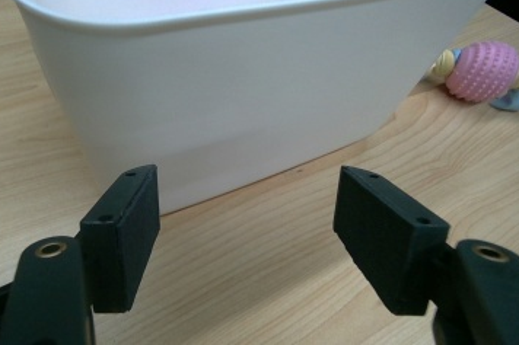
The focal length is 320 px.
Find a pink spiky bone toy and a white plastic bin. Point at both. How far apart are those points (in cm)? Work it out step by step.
Pink spiky bone toy: pixel (481, 72), depth ≈ 29.6 cm
White plastic bin: pixel (226, 90), depth ≈ 13.5 cm
Offset in the image plane ≈ 25.3 cm
Depth offset = 29.6 - 13.5 = 16.1 cm
Distance = √(offset in the image plane² + depth offset²) = √(25.3² + 16.1²) = 30.0 cm
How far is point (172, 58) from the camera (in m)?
0.108
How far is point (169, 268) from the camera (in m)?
0.202
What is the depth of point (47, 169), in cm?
23.1
